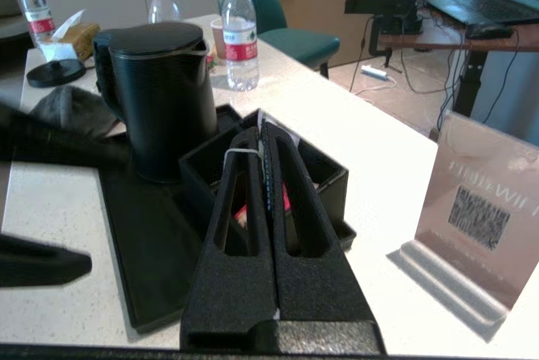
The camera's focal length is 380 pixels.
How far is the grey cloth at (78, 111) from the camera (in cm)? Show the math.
Real size: about 14.2 cm
Opposite edges: (44, 98), (113, 125)
Size in pixels = sqrt((113 - 44)^2 + (125 - 98)^2) = 74 px
Depth = focal length * real size / size in pixels = 380 * 14.2 / 74 = 72.9 cm
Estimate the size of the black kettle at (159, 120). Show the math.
Real size: about 21.4 cm
Opposite edges: (147, 24), (167, 182)
Size in pixels = sqrt((167 - 147)^2 + (182 - 24)^2) = 159 px
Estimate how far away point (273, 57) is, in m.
0.892
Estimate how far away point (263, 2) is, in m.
1.840
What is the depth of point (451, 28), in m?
1.099
